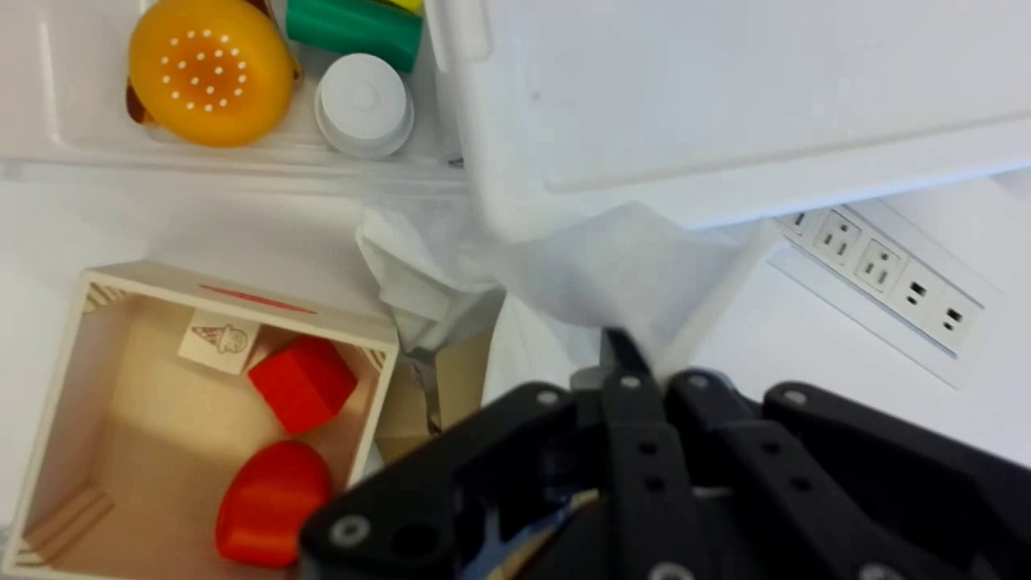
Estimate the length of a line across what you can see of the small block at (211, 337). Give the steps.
Real span: about 3.1 cm
Edges: (187, 329), (250, 351)
Apparent span = sqrt((250 - 187)^2 + (351 - 329)^2) = 67 px
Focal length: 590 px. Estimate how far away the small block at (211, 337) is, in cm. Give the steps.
Depth = focal length * real span / apparent span = 590 * 3.1 / 67 = 27.3 cm
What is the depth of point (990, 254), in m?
0.435
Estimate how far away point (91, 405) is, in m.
0.287
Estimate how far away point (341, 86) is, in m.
0.262
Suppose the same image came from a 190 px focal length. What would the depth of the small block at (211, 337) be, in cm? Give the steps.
Depth = focal length * real span / apparent span = 190 * 3.1 / 67 = 8.8 cm
